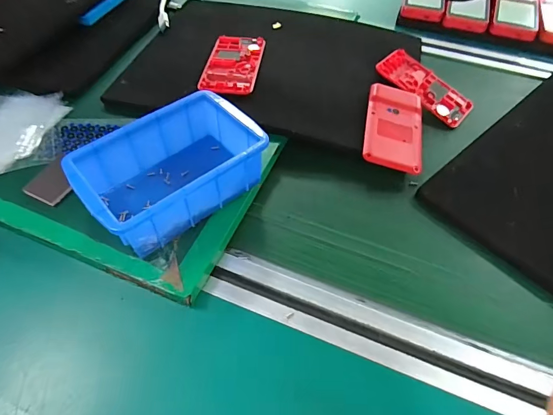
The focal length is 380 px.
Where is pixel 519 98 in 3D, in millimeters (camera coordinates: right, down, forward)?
(307, -137, 473)

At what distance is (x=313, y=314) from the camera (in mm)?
298

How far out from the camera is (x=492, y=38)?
1.884 feet

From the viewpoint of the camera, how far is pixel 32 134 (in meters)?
0.391

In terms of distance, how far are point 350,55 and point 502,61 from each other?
24.6 cm

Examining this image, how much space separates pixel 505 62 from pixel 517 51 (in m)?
0.027

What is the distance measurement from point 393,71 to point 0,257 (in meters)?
0.463

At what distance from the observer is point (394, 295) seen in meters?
0.314

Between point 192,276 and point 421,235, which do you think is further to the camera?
point 421,235

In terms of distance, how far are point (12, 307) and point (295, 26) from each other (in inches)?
18.38

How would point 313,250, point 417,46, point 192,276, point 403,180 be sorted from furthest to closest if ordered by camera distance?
point 417,46
point 403,180
point 313,250
point 192,276

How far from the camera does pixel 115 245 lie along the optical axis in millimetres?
320

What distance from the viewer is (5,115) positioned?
1.338 ft

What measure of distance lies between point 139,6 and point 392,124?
0.431 meters

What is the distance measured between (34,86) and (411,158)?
1.451ft

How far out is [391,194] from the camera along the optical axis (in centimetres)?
38.3

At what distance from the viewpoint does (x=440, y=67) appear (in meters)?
0.571

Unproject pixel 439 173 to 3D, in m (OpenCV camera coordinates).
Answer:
(0.169, -0.036, 0.388)

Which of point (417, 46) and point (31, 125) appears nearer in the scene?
point (31, 125)

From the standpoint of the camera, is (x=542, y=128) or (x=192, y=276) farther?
(x=542, y=128)

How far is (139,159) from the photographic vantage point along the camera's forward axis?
0.349m

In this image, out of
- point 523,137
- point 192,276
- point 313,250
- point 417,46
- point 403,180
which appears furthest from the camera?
point 417,46

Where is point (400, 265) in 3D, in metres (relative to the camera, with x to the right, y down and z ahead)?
(0.110, 0.051, 0.333)
